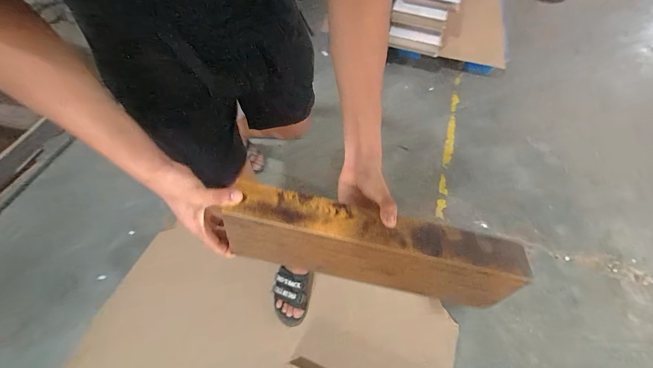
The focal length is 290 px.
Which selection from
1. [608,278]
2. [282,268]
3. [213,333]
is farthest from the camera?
[608,278]

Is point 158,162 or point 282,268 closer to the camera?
point 158,162

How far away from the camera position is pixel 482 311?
46.33 inches

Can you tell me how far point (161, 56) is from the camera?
46.5 cm

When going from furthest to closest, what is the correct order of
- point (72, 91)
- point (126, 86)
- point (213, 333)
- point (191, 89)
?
point (213, 333) → point (191, 89) → point (126, 86) → point (72, 91)

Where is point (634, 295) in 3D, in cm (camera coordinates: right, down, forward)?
(127.3, 46.1, 119.6)

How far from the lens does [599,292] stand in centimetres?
123.1

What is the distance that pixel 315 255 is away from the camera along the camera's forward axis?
1.474 feet

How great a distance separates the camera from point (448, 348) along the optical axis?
3.175 feet

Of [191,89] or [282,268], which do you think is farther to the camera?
[282,268]

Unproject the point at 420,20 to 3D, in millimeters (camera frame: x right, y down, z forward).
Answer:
(544, -938, 1668)

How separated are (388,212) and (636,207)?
1906 mm

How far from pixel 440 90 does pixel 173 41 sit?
5.425ft

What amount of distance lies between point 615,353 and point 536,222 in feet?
1.91

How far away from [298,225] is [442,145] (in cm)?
139.4

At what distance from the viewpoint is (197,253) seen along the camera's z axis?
1255mm

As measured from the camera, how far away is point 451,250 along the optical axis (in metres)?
0.40

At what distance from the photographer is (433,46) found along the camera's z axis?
1661mm

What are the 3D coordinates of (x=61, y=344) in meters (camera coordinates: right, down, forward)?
(-1.137, 0.689, 1.246)

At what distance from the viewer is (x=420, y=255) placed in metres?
0.40

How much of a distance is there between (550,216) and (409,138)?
2.632 ft

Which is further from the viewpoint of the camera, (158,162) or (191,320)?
(191,320)

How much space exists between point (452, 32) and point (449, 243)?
7.008ft
